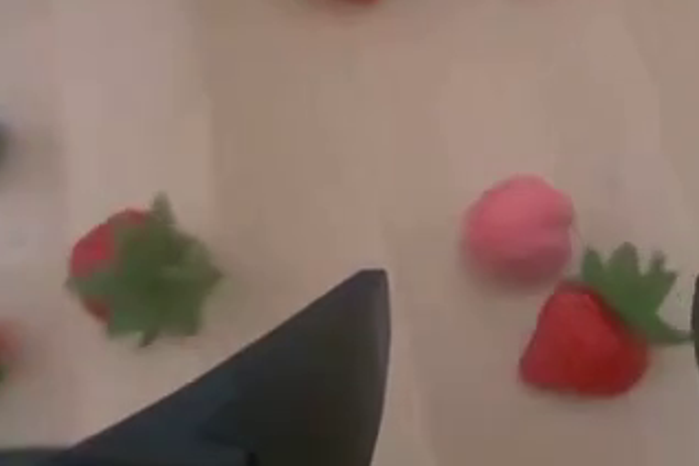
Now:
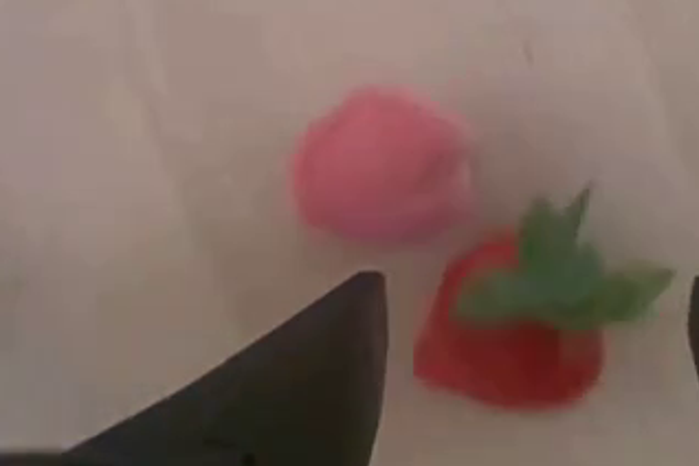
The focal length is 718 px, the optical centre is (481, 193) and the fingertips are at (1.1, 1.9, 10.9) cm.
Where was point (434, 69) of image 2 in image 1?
[554, 177]
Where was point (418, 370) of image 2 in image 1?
[521, 369]
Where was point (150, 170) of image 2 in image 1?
[372, 224]
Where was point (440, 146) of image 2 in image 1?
[560, 211]
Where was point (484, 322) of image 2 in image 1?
[568, 328]
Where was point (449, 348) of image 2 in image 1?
[546, 345]
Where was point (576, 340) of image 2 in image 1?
[631, 342]
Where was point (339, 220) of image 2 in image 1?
[494, 253]
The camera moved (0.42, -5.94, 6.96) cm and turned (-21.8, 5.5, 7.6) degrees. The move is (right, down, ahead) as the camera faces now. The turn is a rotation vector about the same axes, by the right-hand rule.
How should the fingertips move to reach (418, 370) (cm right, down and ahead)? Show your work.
Same point in image 1: (521, 369)
Lens distortion: small
Corrected for the turn = (521, 369) rotated by (21.8, -5.5, -7.6) degrees = (456, 90)
Shift in y = 90 - 370 = -280 px
Pixels from centre = 90 - 193 = -103 px
Depth = (focal length × move down - pixels from centre × move ahead) / shift = (718 × (-5.94) - (-103) × 6.96) / (-280) = (-4264.92 - (-716.88)) / (-280) = -3548.04 / (-280) = 12.7 cm
Right of the camera = (x - centre x) × depth / focal length = (418 - 481) × 12.7 / 718 = -1.1 cm
Down from the camera = (y - centre y) × depth / focal length = (370 - 193) × 12.7 / 718 = 3.1 cm
From the fingertips = (right, down, depth) - fingertips = (-1.1, 3.1, 12.7) - (1.1, 1.9, 10.9) = (-2.2, 1.2, 1.8) cm
Between the fingers? maybe
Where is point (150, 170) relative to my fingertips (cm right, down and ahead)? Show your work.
Same point in image 1: (372, 224)
Lens distortion: small
Corrected for the turn = (372, 224) rotated by (21.8, -5.5, -7.6) degrees = (278, -40)
Shift in y = -40 - 170 = -210 px
Pixels from centre = -40 - 193 = -233 px
Depth = (focal length × move down - pixels from centre × move ahead) / shift = (718 × (-5.94) - (-233) × 6.96) / (-210) = (-4264.92 - (-1621.68)) / (-210) = -2643.24 / (-210) = 12.6 cm
Right of the camera = (x - centre x) × depth / focal length = (150 - 481) × 12.6 / 718 = -5.8 cm
Down from the camera = (y - centre y) × depth / focal length = (170 - 193) × 12.6 / 718 = -0.4 cm
From the fingertips = (right, down, depth) - fingertips = (-5.8, -0.4, 12.6) - (1.1, 1.9, 10.9) = (-6.9, -2.3, 1.7) cm
Between the fingers? no
